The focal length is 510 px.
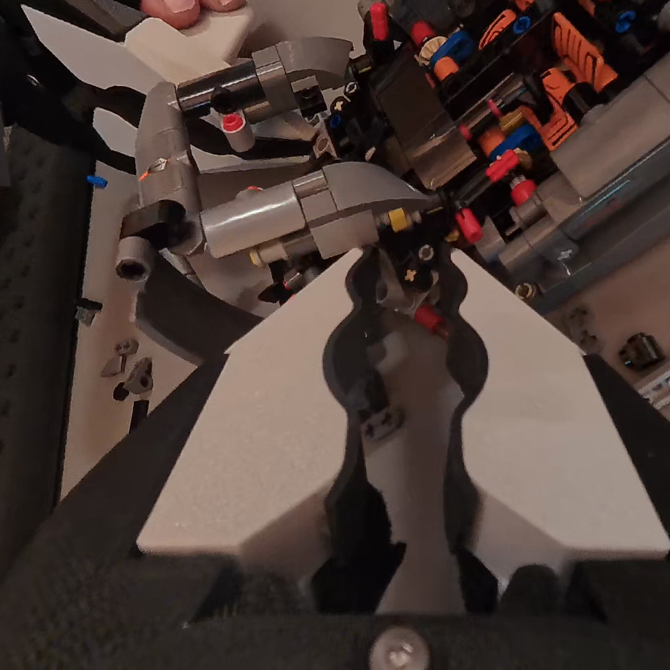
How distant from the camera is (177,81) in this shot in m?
0.174

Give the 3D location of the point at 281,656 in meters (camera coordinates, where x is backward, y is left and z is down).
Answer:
(-0.053, 0.004, 0.031)

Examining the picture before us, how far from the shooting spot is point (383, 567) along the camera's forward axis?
0.551 ft

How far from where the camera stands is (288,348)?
0.098 m

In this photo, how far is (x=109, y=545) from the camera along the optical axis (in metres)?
0.069

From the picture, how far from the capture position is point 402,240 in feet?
0.470

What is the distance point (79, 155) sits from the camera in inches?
14.76

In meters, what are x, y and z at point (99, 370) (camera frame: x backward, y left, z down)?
(-0.307, 0.126, 0.017)

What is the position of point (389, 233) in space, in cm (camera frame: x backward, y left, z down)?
(-14.3, -1.7, -2.9)

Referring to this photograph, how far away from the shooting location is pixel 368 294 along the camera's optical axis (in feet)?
0.423

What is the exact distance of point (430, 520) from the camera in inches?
6.32

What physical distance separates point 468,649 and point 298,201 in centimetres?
10.2

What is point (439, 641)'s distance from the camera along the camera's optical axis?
2.05 inches
